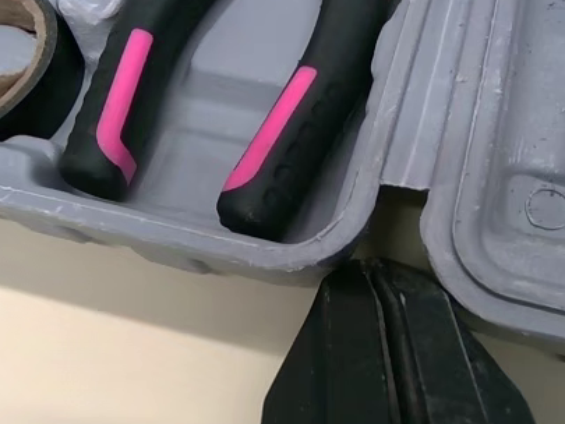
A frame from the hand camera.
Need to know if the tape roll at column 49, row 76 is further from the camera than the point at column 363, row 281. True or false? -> true
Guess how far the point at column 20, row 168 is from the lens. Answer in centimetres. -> 9.8cm
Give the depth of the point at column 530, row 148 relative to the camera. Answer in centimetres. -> 9.5cm
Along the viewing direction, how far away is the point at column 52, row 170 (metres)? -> 0.102m
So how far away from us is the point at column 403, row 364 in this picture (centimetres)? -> 6.6cm
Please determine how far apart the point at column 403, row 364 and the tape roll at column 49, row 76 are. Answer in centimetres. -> 8.8cm
